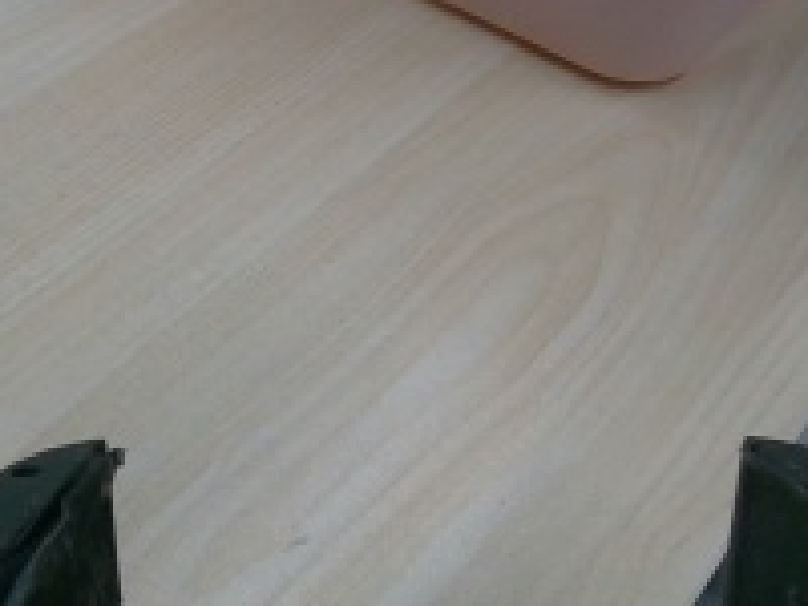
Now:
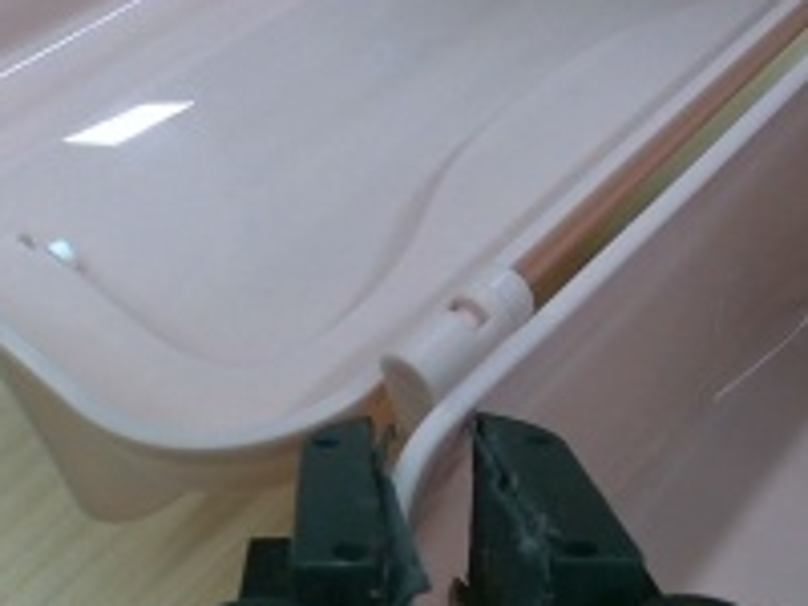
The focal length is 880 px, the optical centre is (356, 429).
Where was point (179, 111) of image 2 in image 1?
out of view
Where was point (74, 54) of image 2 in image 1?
out of view
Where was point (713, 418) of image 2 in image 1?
out of view
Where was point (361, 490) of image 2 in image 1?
on the gripper
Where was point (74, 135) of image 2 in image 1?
out of view
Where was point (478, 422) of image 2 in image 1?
on the gripper
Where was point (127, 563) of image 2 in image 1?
out of view
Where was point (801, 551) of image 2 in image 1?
out of view
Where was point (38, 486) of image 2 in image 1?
out of view
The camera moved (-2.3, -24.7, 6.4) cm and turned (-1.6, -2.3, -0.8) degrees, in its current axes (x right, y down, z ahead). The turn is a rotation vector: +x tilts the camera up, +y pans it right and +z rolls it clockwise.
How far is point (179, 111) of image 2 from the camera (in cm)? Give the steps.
Same point in image 1: out of view, so can't triangulate
Depth ≈ 20.0 cm
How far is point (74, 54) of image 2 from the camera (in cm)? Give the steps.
Same point in image 1: out of view, so can't triangulate
Depth ≈ 21.0 cm
